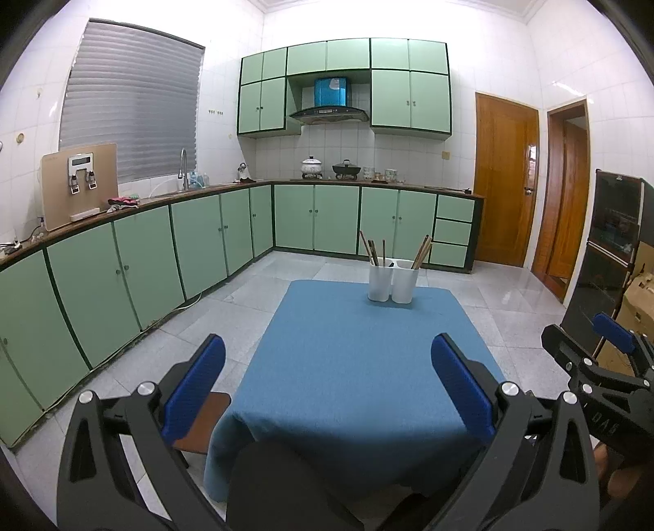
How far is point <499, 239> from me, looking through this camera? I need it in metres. 2.53
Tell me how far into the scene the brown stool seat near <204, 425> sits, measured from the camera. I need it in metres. 0.58
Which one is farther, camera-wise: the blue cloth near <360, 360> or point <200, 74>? point <200, 74>
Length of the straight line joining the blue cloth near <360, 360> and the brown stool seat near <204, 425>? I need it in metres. 0.52
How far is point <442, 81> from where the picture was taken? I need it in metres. 1.73
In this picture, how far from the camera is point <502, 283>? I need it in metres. 2.10
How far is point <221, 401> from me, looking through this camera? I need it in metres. 0.68
